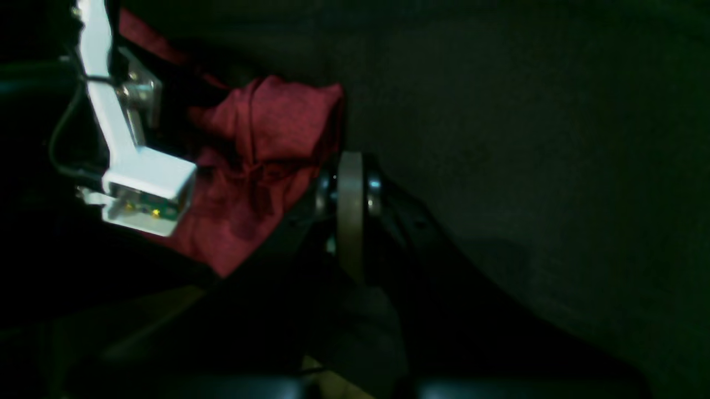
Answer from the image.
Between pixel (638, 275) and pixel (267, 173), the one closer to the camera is pixel (638, 275).
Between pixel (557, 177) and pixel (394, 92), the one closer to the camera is pixel (557, 177).
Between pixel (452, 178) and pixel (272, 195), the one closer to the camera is pixel (452, 178).
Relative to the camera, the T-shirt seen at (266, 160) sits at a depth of 211 mm.
